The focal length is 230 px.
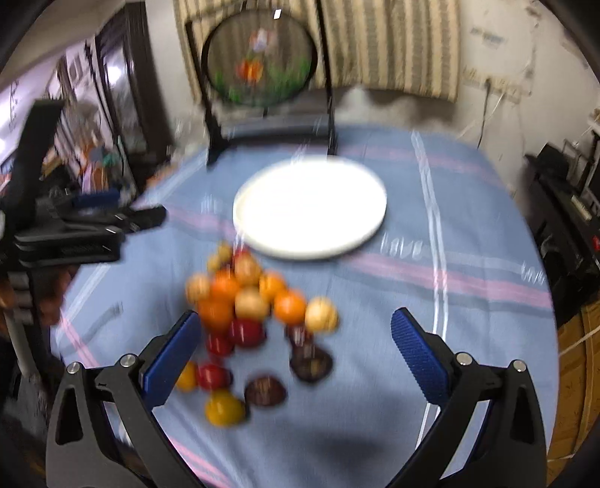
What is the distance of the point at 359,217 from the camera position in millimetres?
361

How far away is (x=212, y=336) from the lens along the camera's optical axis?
240 mm

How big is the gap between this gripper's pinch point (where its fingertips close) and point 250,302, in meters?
0.143

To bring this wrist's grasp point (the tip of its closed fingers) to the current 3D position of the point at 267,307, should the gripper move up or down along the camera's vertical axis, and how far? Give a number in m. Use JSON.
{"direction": "down", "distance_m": 0.036}

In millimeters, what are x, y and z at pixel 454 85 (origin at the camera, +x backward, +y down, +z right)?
(-609, -658, 651)

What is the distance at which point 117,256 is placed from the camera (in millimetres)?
98

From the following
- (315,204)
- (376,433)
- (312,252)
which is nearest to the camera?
(376,433)

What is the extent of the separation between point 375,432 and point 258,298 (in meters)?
0.200

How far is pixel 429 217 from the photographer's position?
0.341m

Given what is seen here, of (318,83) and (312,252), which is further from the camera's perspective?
(318,83)

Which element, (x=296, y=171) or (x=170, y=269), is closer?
(x=170, y=269)

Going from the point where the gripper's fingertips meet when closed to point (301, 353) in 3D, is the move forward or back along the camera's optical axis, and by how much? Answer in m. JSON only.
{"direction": "forward", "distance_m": 0.082}

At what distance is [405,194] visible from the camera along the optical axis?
38.8cm

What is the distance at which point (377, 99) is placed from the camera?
3.036 ft

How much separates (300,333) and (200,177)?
49.3 cm

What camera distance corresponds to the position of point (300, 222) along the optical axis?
37.8 centimetres

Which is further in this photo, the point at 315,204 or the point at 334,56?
the point at 334,56

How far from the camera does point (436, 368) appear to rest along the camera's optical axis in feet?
0.207

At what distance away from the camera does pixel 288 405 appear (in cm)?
19.6

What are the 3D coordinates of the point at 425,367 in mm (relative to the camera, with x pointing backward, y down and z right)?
(-72, 48, 51)

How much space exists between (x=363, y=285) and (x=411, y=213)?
16.9 cm

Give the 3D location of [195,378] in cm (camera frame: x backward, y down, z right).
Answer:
(-20.5, 14.6, -11.1)

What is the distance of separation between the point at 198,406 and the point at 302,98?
4.227 ft

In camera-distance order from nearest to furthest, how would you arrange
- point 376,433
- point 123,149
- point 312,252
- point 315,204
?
point 376,433 < point 312,252 < point 315,204 < point 123,149

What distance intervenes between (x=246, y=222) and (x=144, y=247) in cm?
23.3

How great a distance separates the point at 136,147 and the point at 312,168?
5.566 feet

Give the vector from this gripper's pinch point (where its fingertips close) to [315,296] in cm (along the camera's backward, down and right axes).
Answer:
(-15.7, 2.8, 2.2)
